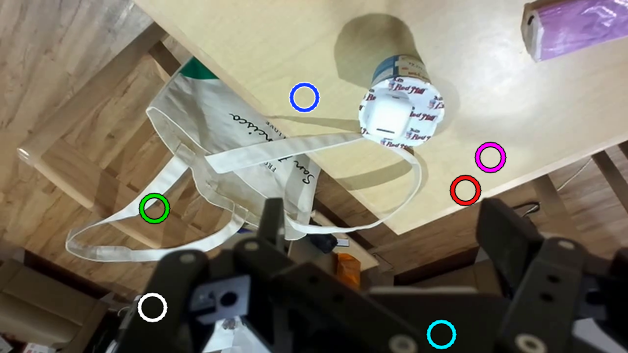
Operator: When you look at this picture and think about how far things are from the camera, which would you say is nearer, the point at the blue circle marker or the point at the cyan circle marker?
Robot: the point at the cyan circle marker
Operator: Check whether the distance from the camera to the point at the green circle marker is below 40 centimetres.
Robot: no
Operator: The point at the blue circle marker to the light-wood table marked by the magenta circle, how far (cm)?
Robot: ~29 centimetres
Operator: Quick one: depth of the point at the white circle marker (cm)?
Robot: ~9 centimetres
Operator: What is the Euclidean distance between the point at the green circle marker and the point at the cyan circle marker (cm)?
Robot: ~66 centimetres
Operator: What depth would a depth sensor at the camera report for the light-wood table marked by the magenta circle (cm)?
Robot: ~54 centimetres
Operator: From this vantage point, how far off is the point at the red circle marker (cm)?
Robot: ~60 centimetres
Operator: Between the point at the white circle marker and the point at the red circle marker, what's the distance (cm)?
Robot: ~59 centimetres
